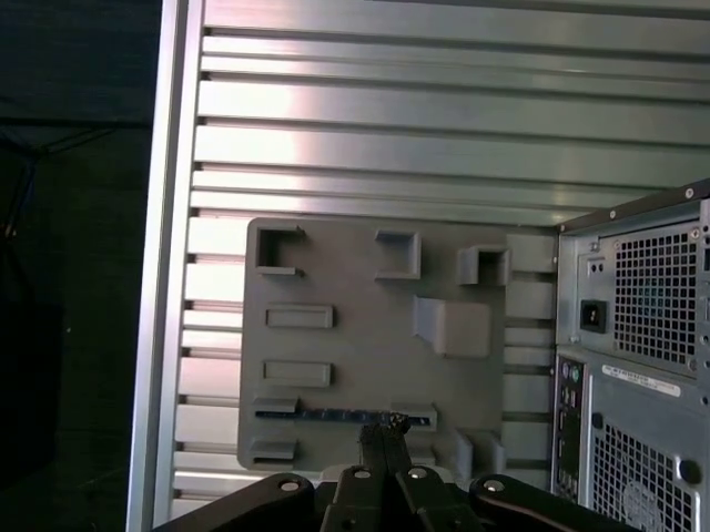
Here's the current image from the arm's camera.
Depth to the spot at pixel (198, 400), please. Answer in millimeters.
=> around 372 mm
How much distance separates the camera from the spot at pixel (334, 81)? Answer in millimeters.
=> around 380 mm
For this image, determine the depth of the spot at pixel (612, 376). Answer in millimeters.
=> around 281 mm
